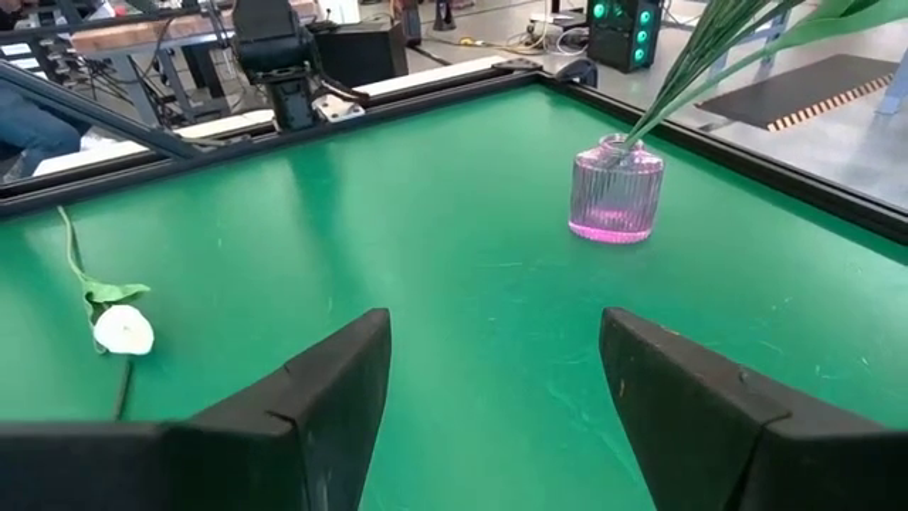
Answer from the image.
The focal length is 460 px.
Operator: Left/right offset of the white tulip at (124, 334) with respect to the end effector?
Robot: left 23.5cm
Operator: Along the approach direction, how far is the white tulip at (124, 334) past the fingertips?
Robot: approx. 17.6cm
